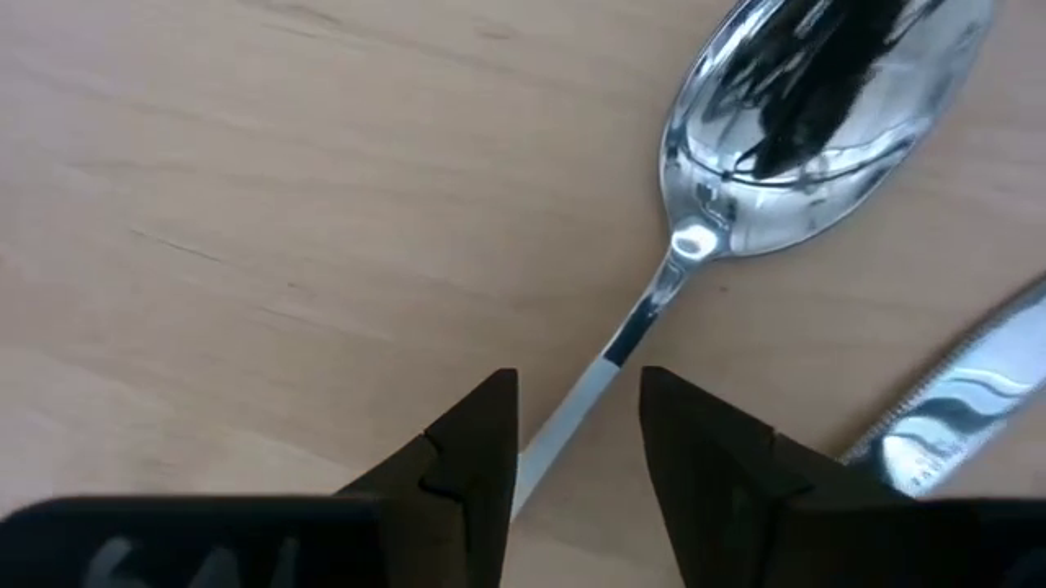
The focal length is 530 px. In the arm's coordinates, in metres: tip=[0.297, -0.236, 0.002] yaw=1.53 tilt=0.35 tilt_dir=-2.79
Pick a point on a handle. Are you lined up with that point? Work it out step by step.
Handle: at (546, 446)
Where the gripper would land: (578, 379)
Gap right in the image: about -0.007 m
Gap up in the image: about -0.015 m
Image right, in the arm's axes = (cos(yaw), sin(yaw)) = (cos(1.53), sin(1.53)) = (0.041, 0.999)
Image up, in the arm's axes = (-sin(yaw), cos(yaw)) = (-0.999, 0.041)
Move = gap right * image right + gap up * image up = -0.007 * (0.041, 0.999) + (-0.015) * (-0.999, 0.041) = (0.015, -0.008) m
Target = tip + move = (0.297, -0.236) + (0.015, -0.008) = (0.312, -0.244) m
Length of the move = sqrt(0.015^2 + (-0.008)^2) = 0.017 m
Lined up (within 0.02 m)? 0.017 < 0.02, so yes
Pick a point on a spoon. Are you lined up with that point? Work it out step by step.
Spoon: at (826, 79)
Where the gripper would land: (578, 379)
Gap right in the image: about 0.043 m
Gap up in the image: about 0.058 m
Image right, in the arm's axes = (cos(yaw), sin(yaw)) = (cos(1.53), sin(1.53)) = (0.041, 0.999)
Image up, in the arm's axes = (-sin(yaw), cos(yaw)) = (-0.999, 0.041)
Move = gap right * image right + gap up * image up = 0.043 * (0.041, 0.999) + 0.058 * (-0.999, 0.041) = (-0.056, 0.045) m
Target = tip + move = (0.297, -0.236) + (-0.056, 0.045) = (0.241, -0.191) m
Length of the move = sqrt((-0.056)^2 + 0.045^2) = 0.072 m
Lined up (within 0.02 m)? 0.072 >= 0.02, so no
